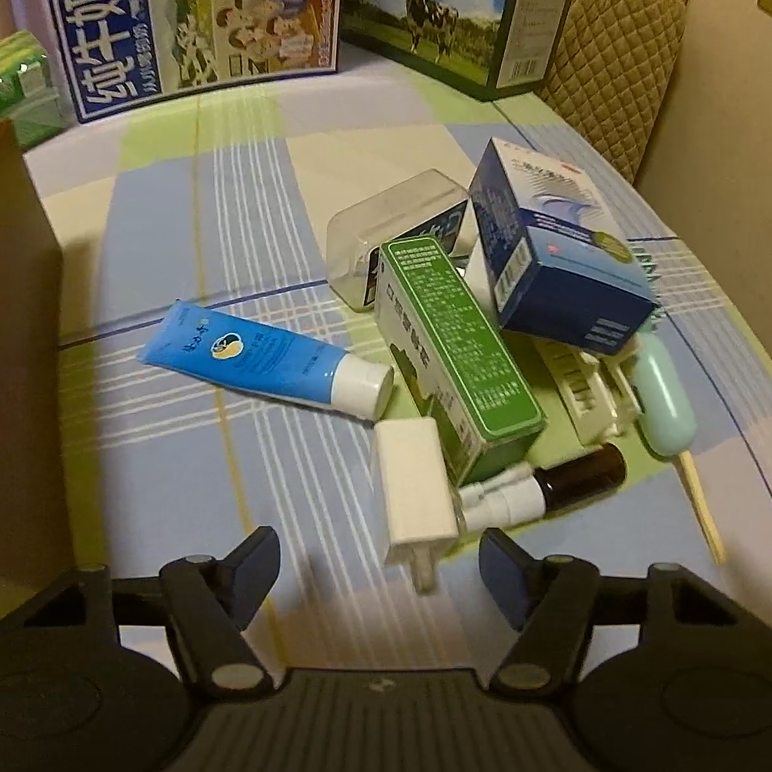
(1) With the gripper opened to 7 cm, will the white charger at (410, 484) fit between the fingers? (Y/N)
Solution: Y.
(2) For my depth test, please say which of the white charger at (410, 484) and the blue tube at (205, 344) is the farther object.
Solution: The more distant is the blue tube.
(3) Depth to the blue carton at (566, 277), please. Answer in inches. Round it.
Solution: That's 7 in.
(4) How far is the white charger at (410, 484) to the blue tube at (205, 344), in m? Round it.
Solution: My estimate is 0.14 m.
